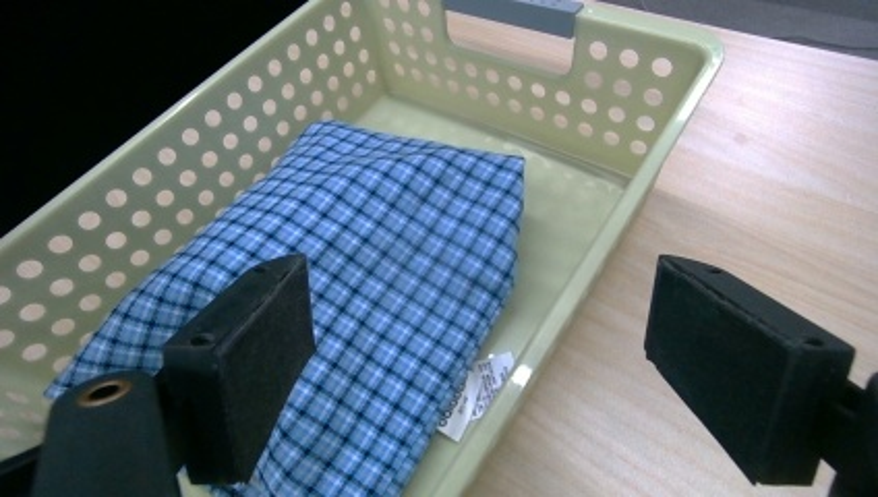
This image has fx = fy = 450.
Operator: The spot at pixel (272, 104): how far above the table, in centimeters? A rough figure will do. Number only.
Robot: 5
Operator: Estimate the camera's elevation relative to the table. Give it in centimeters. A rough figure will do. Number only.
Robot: 21
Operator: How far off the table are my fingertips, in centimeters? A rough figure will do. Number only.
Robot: 11
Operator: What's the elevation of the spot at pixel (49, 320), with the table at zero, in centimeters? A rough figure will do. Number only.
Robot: 4
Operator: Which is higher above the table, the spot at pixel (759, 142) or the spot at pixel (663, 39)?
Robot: spot at pixel (663, 39)
